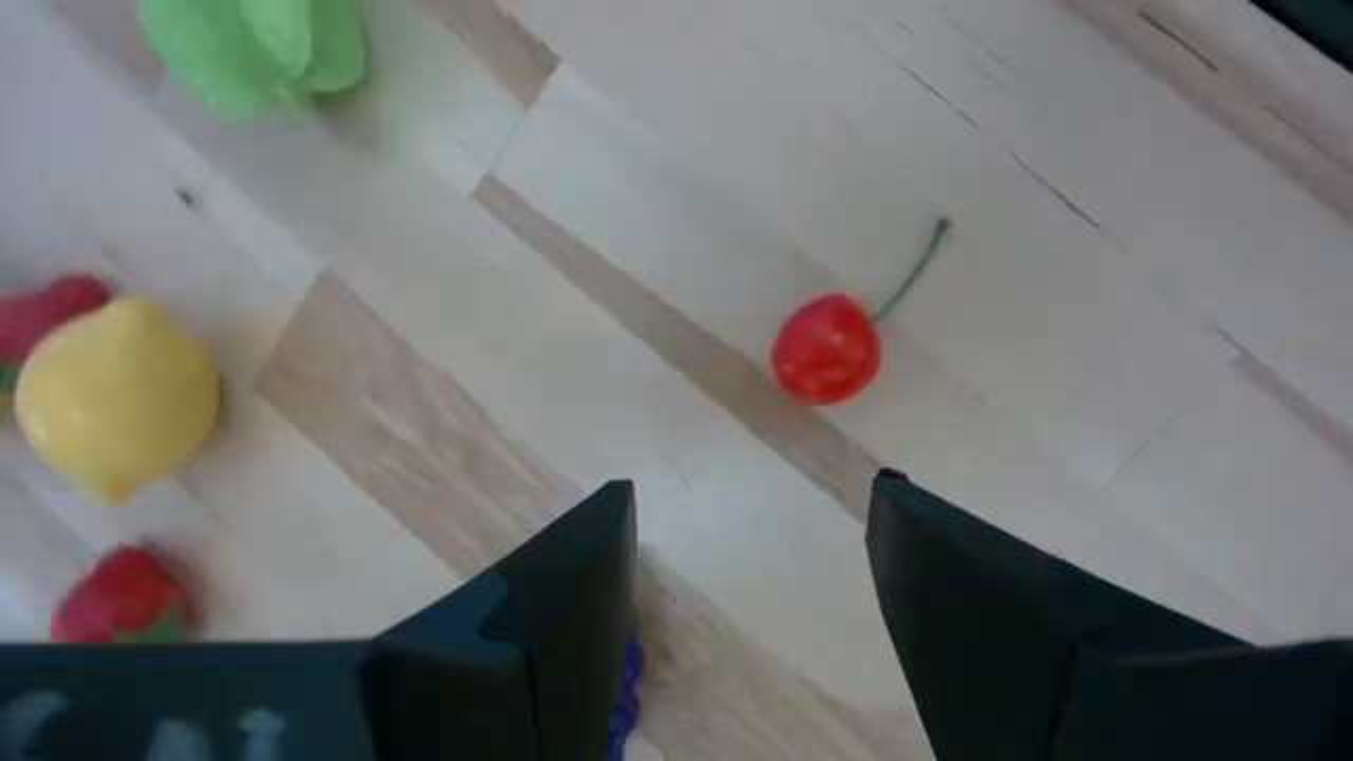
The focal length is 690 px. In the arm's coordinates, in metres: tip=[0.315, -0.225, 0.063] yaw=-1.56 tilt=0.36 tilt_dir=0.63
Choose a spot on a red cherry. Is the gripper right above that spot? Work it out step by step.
Red cherry: pixel (823, 347)
Spot straight below the gripper: (782, 446)
Offset right in the picture ≈ 0.011 m
Offset up in the picture ≈ 0.025 m
Picture right, in the arm's axes = (cos(yaw), sin(yaw)) = (cos(-1.56), sin(-1.56)) = (0.011, -1.000)
Picture up, in the arm's axes = (-sin(yaw), cos(yaw)) = (1.000, 0.011)
Move = offset right × picture right + offset up × picture up = 0.011 × (0.011, -1.000) + 0.025 × (1.000, 0.011) = (0.025, -0.011) m
New position = tip + move = (0.315, -0.225) + (0.025, -0.011) = (0.340, -0.236) m
Distance to move = √(0.025² + (-0.011)²) = 0.027 m
Lined up (within 0.02 m)? 0.027 ≥ 0.02, so no
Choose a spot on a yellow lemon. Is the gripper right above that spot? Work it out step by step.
Yellow lemon: pixel (117, 392)
Spot straight below the gripper: (782, 446)
Offset right in the picture ≈ -0.169 m
Offset up in the picture ≈ 0.015 m
Picture right, in the arm's axes = (cos(yaw), sin(yaw)) = (cos(-1.56), sin(-1.56)) = (0.011, -1.000)
Picture up, in the arm's axes = (-sin(yaw), cos(yaw)) = (1.000, 0.011)
Move = offset right × picture right + offset up × picture up = -0.169 × (0.011, -1.000) + 0.015 × (1.000, 0.011) = (0.013, 0.169) m
New position = tip + move = (0.315, -0.225) + (0.013, 0.169) = (0.328, -0.056) m
Distance to move = √(0.013² + 0.169²) = 0.169 m
Lined up (within 0.02 m)? 0.169 ≥ 0.02, so no
